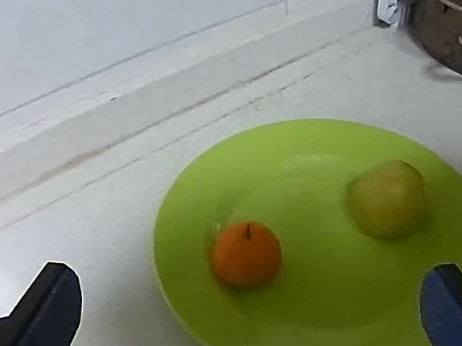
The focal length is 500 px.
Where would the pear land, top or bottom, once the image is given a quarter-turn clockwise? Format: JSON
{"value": "bottom"}
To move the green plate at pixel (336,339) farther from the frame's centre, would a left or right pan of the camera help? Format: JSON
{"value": "left"}
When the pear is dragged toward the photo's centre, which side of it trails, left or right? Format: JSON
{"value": "right"}
